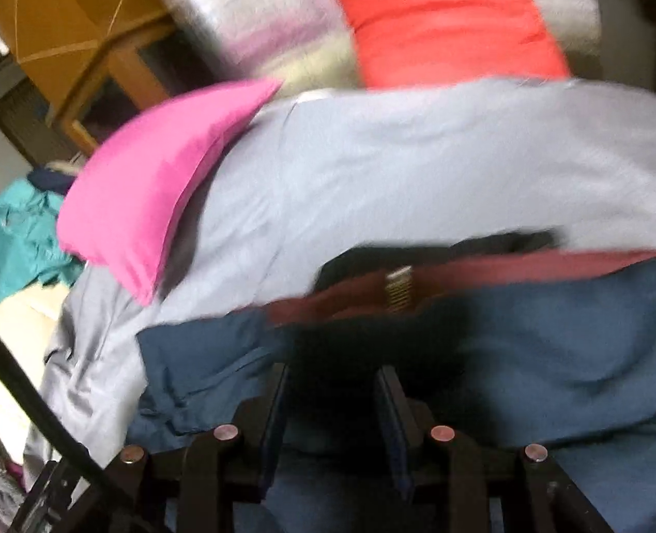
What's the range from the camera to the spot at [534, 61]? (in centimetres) around 37.5 centimetres
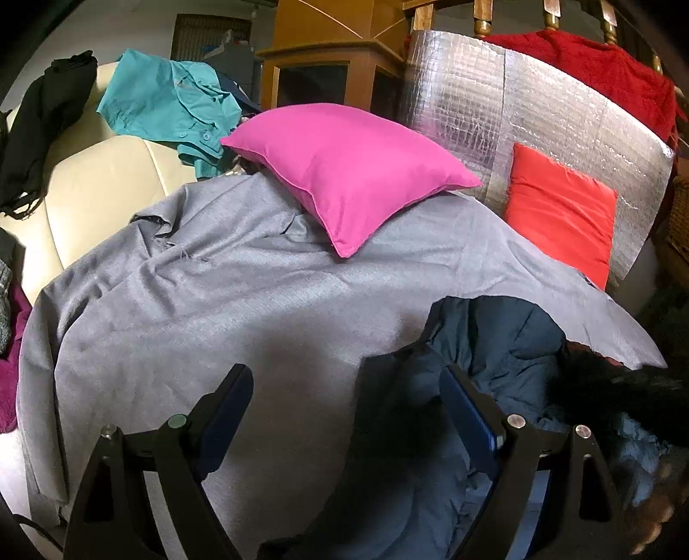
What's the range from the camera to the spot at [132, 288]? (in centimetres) around 28.5 centimetres
